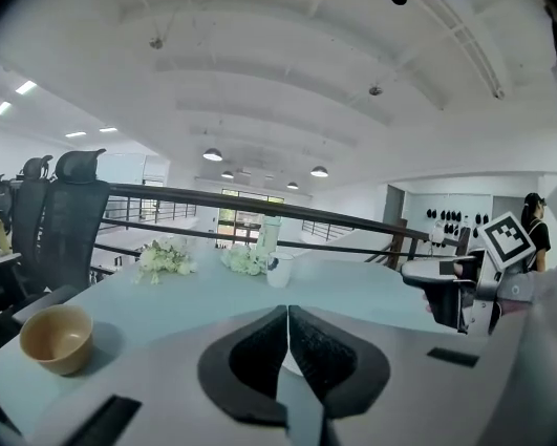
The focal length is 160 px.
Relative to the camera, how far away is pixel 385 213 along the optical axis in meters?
3.785

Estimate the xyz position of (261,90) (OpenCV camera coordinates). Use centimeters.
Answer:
(-40.4, -300.1, 301.1)

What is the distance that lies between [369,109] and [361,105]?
231 millimetres

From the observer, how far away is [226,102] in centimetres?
344.4

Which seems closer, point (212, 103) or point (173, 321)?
point (173, 321)

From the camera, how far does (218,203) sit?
31.99 inches

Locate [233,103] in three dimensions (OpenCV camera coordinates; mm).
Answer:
(-1173, -3073, 3475)

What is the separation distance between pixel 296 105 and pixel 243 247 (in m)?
4.087

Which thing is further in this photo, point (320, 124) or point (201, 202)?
point (320, 124)

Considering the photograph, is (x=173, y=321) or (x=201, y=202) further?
(x=201, y=202)

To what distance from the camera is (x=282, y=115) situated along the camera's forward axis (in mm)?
3766

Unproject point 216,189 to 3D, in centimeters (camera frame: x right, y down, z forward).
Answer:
(-260.4, -142.4, 640.1)

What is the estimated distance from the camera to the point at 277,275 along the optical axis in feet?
1.383

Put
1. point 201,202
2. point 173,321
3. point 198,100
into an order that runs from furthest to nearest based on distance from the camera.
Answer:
1. point 198,100
2. point 201,202
3. point 173,321

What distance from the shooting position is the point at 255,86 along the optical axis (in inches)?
114.26

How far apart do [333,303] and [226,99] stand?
4683 mm

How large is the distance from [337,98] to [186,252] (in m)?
3.931

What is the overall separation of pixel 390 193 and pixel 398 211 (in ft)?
2.119

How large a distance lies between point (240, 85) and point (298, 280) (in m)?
4.150

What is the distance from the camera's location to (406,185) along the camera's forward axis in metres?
3.607

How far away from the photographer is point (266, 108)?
3.581m

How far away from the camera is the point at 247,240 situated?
0.901 metres

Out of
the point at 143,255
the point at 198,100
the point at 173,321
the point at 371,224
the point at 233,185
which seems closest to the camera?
the point at 173,321
